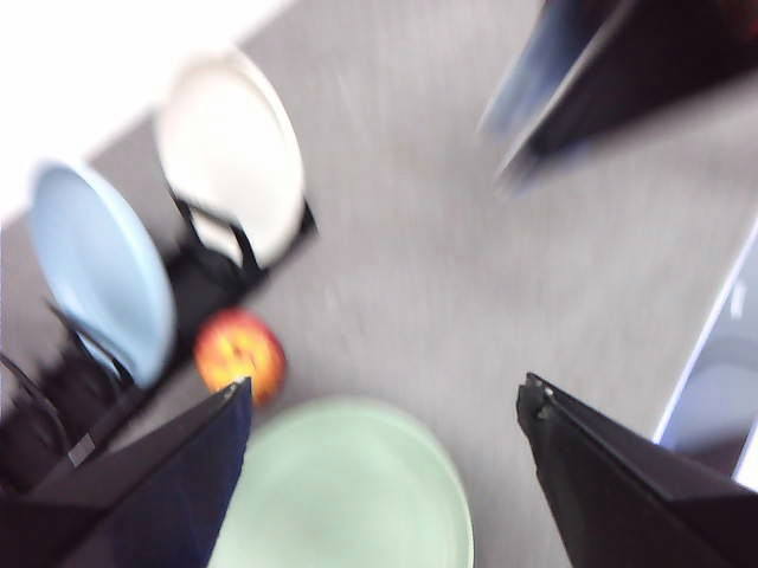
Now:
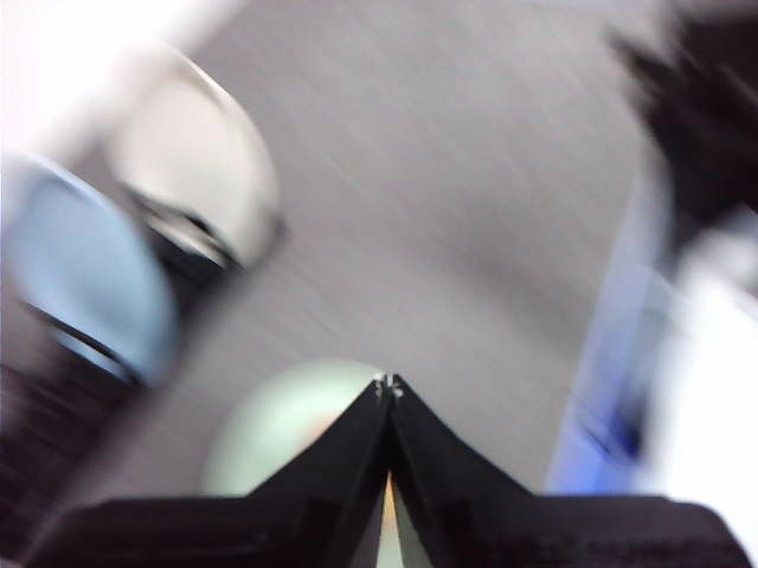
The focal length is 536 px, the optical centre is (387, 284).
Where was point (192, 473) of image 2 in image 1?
hidden
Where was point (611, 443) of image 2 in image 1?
hidden
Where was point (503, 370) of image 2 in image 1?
hidden
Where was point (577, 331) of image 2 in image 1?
[650, 398]
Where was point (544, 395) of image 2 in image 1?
hidden
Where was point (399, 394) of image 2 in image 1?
on the gripper
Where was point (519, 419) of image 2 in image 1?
hidden
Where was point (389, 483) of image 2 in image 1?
on the gripper
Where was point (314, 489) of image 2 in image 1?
on the gripper
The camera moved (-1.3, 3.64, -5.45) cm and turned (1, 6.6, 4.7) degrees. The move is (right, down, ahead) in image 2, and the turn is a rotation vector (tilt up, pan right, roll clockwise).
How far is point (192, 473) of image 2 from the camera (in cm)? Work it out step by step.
In image 1: hidden, so can't triangulate
Depth: about 45.9 cm
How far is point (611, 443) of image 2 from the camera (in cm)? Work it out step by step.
In image 1: hidden, so can't triangulate
Depth: about 42.0 cm
